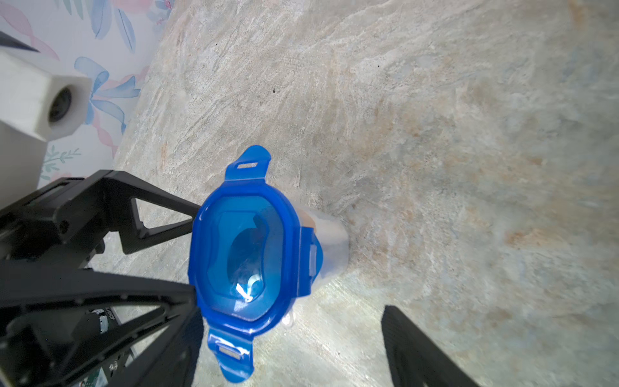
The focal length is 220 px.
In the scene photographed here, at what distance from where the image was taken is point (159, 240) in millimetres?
189

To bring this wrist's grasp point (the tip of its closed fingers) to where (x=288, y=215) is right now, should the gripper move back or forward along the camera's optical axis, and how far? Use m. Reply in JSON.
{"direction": "forward", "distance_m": 0.027}

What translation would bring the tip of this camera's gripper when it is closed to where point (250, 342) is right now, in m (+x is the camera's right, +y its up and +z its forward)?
(-0.026, -0.028, 0.027)

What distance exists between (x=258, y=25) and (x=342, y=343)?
0.46m

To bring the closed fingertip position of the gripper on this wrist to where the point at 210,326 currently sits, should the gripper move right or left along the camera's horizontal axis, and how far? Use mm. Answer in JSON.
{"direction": "left", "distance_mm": 53}

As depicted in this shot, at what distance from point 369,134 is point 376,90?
5.2 centimetres

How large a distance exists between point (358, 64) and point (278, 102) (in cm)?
12.1

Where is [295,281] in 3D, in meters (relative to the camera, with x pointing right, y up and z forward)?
(0.000, -0.044, 0.117)

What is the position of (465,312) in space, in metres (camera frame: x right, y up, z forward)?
(0.149, -0.097, 0.190)

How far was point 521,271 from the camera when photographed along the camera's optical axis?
0.18 metres

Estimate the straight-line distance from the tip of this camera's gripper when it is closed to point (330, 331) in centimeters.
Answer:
17.5

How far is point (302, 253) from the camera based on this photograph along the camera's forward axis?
0.12 meters

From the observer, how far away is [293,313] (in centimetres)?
26.2

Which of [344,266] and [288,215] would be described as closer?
[288,215]

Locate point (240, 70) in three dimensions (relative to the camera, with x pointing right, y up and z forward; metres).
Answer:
(-0.095, 0.198, 0.375)

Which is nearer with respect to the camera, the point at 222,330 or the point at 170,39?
the point at 222,330

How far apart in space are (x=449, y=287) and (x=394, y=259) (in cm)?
4.9

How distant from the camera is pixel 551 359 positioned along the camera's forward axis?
164 mm

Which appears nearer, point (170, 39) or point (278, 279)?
point (278, 279)

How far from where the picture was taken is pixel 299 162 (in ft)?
0.96

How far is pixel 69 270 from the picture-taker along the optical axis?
9.6 centimetres

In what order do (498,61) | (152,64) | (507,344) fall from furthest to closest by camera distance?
(152,64) → (498,61) → (507,344)

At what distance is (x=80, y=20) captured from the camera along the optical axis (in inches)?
18.39

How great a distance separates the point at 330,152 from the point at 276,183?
0.276 ft

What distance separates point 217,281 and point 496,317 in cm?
22.6

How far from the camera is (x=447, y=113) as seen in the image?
8.72 inches

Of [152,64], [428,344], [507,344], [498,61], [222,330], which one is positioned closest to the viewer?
[428,344]
